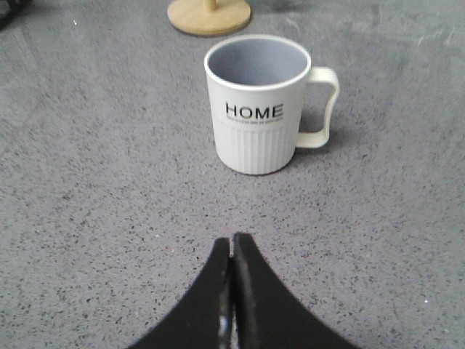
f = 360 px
**Question:** Please estimate how far the thin squarish handle located at <330, 104> lies ahead of the gripper tips along its pointing axis. Give it in millimeters.
**Answer:** Roughly 197 millimetres.

**Question:** image from the wrist: is it up or down to get on the thin squarish handle located at <330, 104>
**Answer:** Up, in the camera frame.

**Question:** How far is the thin squarish handle located at <330, 104> laterally from where the fingertips are (millimeters)?
**Answer:** That's 78 millimetres right.

